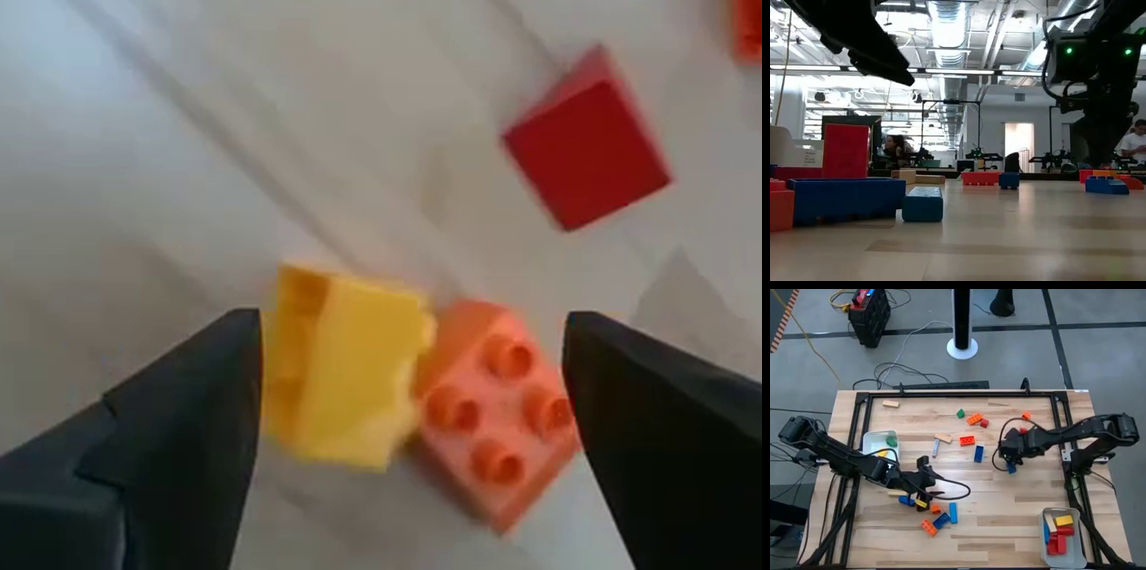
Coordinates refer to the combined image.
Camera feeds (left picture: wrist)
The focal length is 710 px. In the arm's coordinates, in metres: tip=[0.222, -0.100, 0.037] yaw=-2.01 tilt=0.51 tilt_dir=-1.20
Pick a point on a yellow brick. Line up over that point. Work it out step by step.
Yellow brick: pixel (341, 362)
Where the gripper would land: (389, 325)
Offset right in the image ≈ -0.008 m
Offset up in the image ≈ -0.006 m
Image right, in the arm's axes = (cos(yaw), sin(yaw)) = (cos(-2.01), sin(-2.01)) = (-0.425, -0.905)
Image up, in the arm's axes = (-sin(yaw), cos(yaw)) = (0.905, -0.425)
Move = offset right · image right + offset up · image up = -0.008 · (-0.425, -0.905) + (-0.006) · (0.905, -0.425) = (-0.002, 0.010) m
New position = tip + move = (0.222, -0.100) + (-0.002, 0.010) = (0.220, -0.090) m
Length of the move = √((-0.002)² + 0.010²) = 0.010 m
Already lined up (within 0.02 m)? 0.010 < 0.02, so yes
